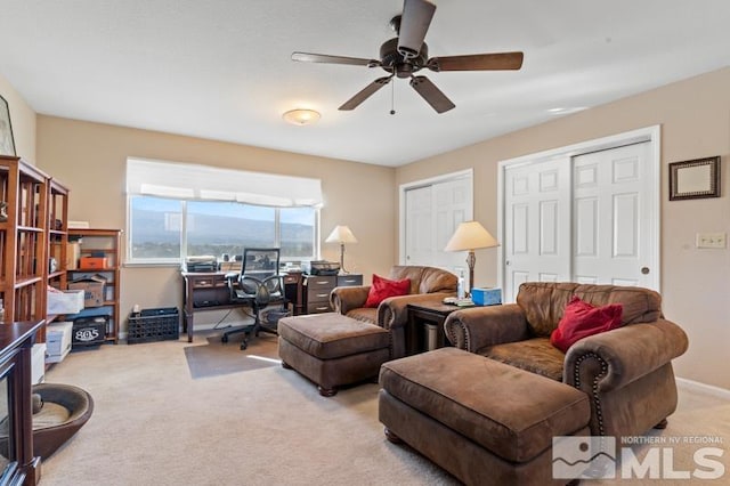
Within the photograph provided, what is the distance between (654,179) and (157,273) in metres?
5.14

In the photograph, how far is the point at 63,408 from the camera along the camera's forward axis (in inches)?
86.9

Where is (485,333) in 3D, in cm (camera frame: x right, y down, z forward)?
(78, 59, 239)

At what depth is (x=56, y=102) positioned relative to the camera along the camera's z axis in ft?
11.5

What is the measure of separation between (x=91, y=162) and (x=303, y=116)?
252cm

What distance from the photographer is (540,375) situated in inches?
74.9

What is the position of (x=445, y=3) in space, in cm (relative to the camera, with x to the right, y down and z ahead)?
(45, -132, 205)

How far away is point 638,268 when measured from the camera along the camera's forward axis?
326 cm

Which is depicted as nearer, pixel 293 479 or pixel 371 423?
pixel 293 479

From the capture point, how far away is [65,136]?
3.95 meters

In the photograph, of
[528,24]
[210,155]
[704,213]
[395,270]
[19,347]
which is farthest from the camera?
[210,155]

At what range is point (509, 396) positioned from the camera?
1.61 meters

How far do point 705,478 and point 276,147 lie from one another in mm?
4989

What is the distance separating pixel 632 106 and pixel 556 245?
4.67ft

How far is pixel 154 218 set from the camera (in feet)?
14.7

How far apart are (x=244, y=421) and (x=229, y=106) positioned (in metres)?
2.79

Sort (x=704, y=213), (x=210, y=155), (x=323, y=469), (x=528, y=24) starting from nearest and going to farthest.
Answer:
(x=323, y=469)
(x=528, y=24)
(x=704, y=213)
(x=210, y=155)

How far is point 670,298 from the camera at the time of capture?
119 inches

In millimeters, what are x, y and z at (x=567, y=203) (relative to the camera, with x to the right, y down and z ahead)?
(2074, -403, 3797)

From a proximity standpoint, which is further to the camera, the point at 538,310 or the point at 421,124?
the point at 421,124

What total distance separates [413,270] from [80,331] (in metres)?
3.39

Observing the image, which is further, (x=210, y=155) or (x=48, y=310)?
(x=210, y=155)

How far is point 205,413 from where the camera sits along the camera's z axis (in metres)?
2.38
